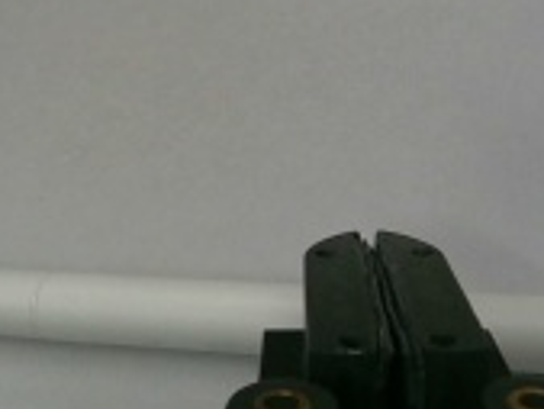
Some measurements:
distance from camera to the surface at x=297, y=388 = 7.2 centimetres
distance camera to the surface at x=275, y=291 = 10.8 centimetres
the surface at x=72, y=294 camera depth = 13.2 centimetres
